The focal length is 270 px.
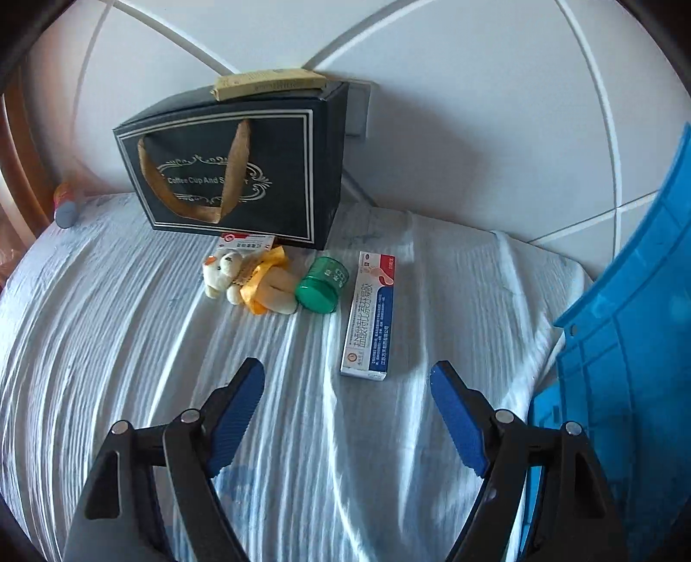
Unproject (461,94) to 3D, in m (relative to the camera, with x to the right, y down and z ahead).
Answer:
(0.140, -0.239, 0.231)

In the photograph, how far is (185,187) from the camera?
258mm

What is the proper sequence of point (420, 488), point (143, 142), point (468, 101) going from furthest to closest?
point (468, 101)
point (143, 142)
point (420, 488)

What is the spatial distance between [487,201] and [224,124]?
0.36 m

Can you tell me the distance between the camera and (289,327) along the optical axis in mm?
257

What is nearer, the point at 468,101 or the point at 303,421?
the point at 303,421

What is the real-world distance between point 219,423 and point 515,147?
409 mm

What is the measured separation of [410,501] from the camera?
0.17 meters

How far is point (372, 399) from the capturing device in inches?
8.59

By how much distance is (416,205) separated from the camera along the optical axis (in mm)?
378

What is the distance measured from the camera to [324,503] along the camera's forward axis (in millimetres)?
166

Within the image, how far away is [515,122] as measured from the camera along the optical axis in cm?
23.7

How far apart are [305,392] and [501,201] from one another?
37.2 cm

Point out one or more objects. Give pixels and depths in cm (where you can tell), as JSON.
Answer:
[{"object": "box", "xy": [369, 315], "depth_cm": 24.8}, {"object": "black bag", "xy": [233, 172], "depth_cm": 21.5}, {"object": "blue bin", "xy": [626, 368]}, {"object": "sheet", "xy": [129, 346], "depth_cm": 22.4}, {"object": "bear", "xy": [248, 281], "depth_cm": 25.1}, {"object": "green jar", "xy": [321, 285], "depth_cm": 24.5}]

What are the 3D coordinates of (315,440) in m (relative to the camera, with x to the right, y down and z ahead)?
(-0.024, 0.124, 0.198)

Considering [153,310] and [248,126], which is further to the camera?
[153,310]

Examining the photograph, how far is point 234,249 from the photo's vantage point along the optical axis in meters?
0.29

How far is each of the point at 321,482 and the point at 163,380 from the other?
0.587 ft
